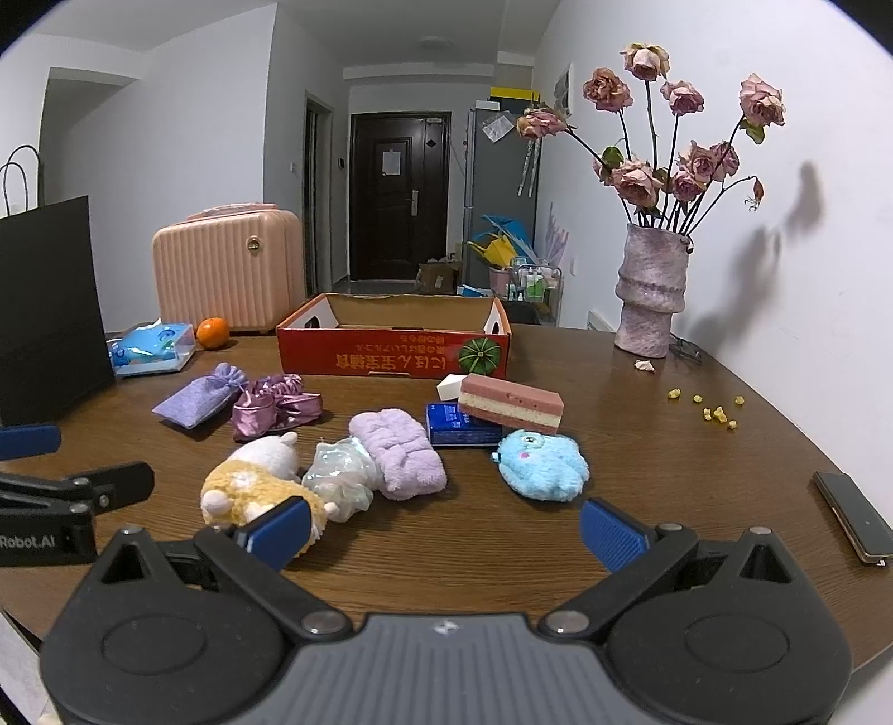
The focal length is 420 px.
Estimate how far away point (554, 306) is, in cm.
226.5
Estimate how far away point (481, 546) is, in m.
0.31
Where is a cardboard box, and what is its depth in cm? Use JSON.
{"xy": [411, 336], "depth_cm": 55.4}
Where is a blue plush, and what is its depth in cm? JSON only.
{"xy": [544, 467], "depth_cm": 34.9}
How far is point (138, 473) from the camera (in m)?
0.15
